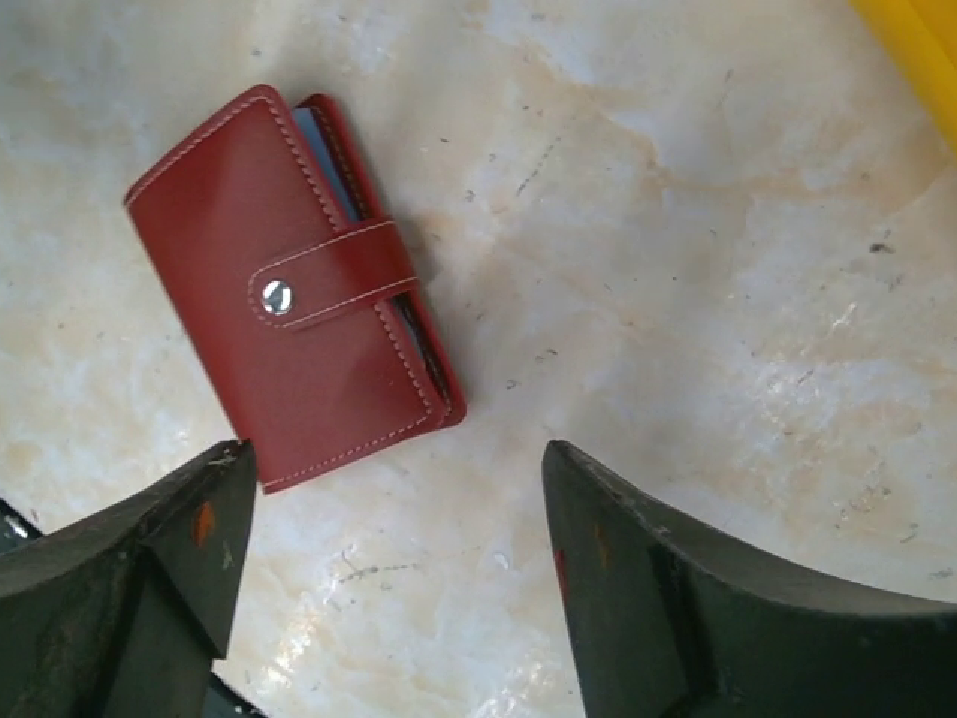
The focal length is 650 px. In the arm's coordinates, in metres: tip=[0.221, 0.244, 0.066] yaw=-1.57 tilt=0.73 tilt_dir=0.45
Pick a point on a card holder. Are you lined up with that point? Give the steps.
Card holder: pixel (268, 232)
Spot straight below the gripper: (441, 411)
Offset right in the image ≈ -0.049 m
Offset up in the image ≈ 0.048 m
Image right, in the arm's axes = (cos(yaw), sin(yaw)) = (cos(-1.57), sin(-1.57)) = (0.001, -1.000)
Image up, in the arm's axes = (-sin(yaw), cos(yaw)) = (1.000, 0.001)
Move = offset right × image right + offset up × image up = -0.049 × (0.001, -1.000) + 0.048 × (1.000, 0.001) = (0.048, 0.049) m
New position = tip + move = (0.221, 0.244) + (0.048, 0.049) = (0.269, 0.293) m
Length of the move = √(0.048² + 0.049²) = 0.069 m
Lined up (within 0.02 m)? 0.069 ≥ 0.02, so no
